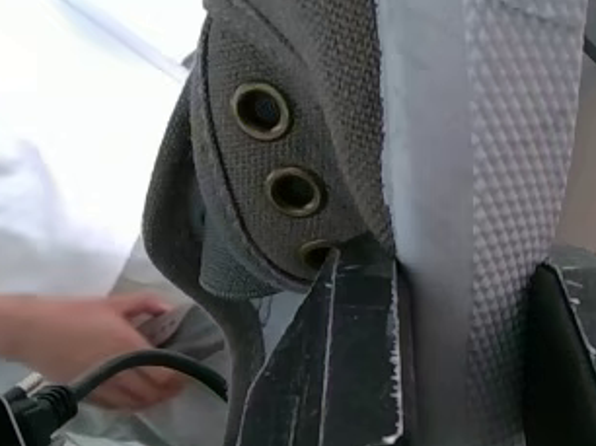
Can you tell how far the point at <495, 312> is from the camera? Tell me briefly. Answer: Around 80 millimeters.
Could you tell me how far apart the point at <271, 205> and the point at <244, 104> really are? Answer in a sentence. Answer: I get 15 millimeters.
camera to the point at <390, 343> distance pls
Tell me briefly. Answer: Maybe 68 millimeters.
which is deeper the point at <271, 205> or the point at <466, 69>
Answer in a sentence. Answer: The point at <271, 205> is further away.
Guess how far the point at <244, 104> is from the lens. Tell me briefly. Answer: Estimated at 109 millimeters.
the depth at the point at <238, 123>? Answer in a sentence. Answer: The point at <238, 123> sits about 110 millimeters away.
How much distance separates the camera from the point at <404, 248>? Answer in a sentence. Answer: It's about 81 millimeters away.
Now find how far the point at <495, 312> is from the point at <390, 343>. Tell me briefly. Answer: About 17 millimeters.
